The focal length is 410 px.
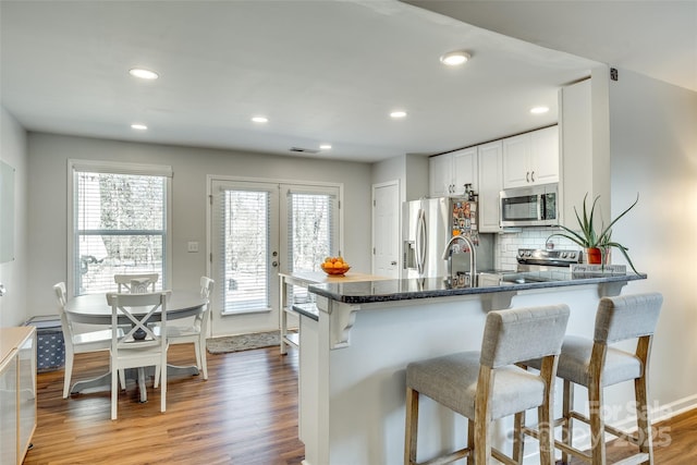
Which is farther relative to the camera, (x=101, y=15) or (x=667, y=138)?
(x=667, y=138)

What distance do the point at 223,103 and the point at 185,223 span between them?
2135 millimetres

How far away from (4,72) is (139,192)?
7.16ft

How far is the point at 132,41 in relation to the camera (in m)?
2.16

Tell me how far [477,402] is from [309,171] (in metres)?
4.49

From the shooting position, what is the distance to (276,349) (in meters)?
4.52

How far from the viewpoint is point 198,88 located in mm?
2873

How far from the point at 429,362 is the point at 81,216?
4.25 m

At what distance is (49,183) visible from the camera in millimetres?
4254

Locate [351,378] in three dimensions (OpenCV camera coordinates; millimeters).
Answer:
(12, 631, 1767)

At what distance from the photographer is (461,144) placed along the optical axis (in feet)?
15.3

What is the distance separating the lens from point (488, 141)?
4484mm

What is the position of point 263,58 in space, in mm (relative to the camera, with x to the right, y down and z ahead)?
(-494, -1007, 2363)

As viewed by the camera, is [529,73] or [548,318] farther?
[529,73]

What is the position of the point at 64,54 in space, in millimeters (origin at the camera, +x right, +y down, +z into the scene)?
(-1611, -1008, 2322)

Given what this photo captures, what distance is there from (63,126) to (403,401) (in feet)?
13.3

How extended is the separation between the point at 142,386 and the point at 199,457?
114cm

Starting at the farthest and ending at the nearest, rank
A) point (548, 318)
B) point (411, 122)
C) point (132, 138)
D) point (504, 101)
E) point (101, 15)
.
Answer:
point (132, 138)
point (411, 122)
point (504, 101)
point (101, 15)
point (548, 318)

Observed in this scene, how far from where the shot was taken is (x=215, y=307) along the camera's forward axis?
199 inches

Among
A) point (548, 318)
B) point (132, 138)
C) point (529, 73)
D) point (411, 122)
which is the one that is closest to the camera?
point (548, 318)

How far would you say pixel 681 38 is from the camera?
2246 mm

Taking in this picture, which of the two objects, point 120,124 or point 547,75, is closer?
point 547,75

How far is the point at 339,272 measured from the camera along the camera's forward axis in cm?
391
